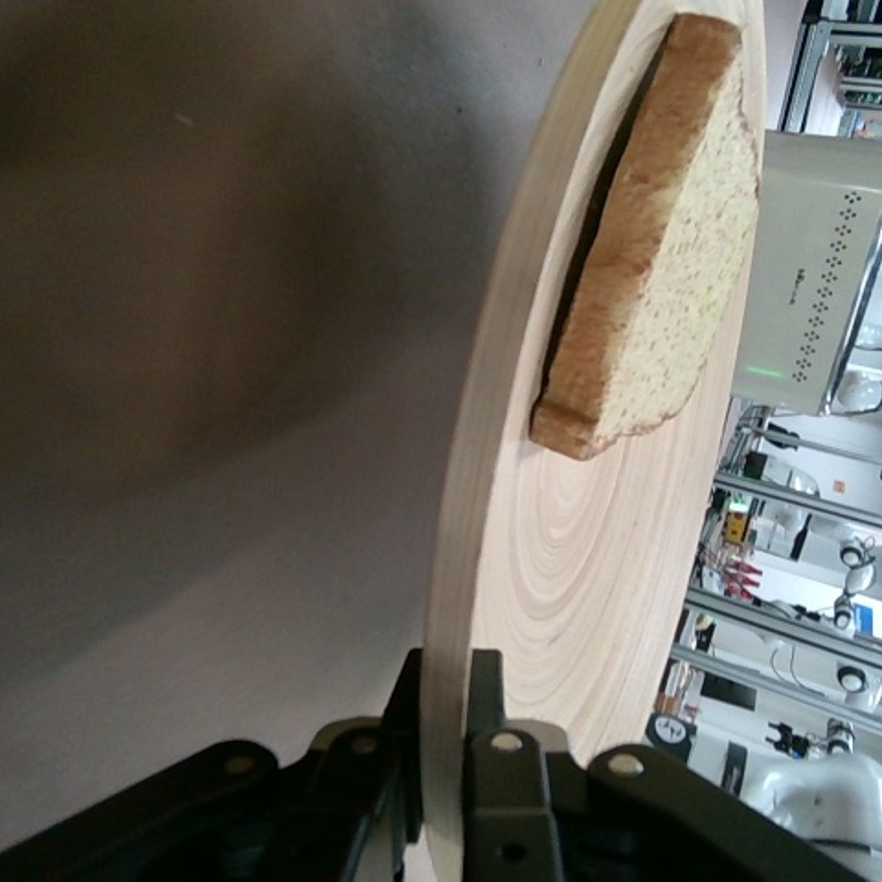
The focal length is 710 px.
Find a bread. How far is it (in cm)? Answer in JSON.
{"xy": [664, 265], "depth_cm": 15.3}
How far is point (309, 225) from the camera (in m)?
0.199
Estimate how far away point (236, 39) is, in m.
0.160
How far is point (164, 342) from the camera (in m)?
0.164
